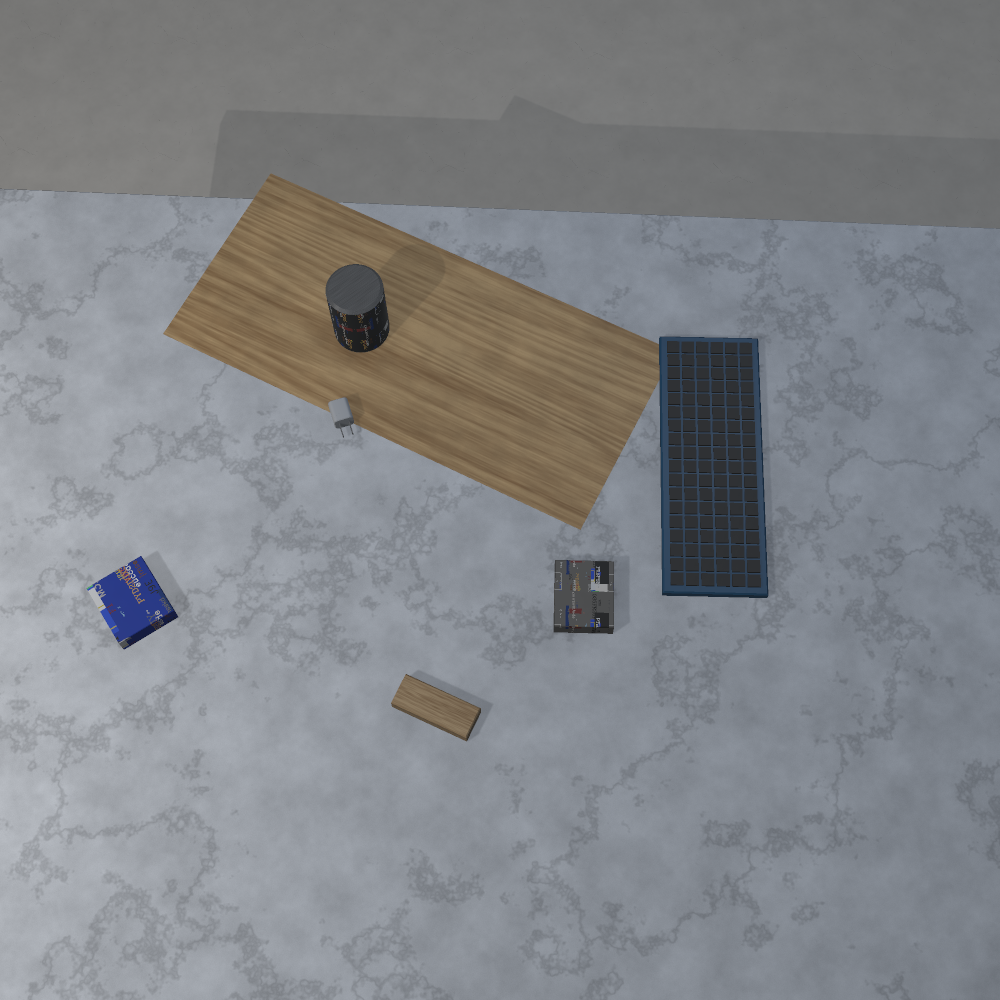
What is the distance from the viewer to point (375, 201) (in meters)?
2.85

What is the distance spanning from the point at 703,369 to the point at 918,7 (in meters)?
1.42

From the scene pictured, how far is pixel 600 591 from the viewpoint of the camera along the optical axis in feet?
6.10

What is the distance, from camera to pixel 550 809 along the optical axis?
1.79m

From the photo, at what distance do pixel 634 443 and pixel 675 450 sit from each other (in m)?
0.06

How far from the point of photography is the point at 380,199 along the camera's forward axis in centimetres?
285.2

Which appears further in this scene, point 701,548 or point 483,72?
point 483,72

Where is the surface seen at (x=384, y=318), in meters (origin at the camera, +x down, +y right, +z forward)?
(-0.236, -0.150, 1.975)

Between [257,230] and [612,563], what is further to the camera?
[257,230]

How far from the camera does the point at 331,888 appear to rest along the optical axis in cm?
175.4

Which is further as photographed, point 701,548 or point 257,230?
point 257,230

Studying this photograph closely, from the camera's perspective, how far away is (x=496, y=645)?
73.32 inches

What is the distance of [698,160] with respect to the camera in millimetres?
2879

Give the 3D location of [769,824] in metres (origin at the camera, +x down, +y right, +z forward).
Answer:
(0.380, 0.315, 1.777)

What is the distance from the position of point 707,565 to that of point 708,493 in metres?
0.10

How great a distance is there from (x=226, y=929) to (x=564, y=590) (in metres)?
0.56

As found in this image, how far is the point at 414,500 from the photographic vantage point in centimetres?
193.6
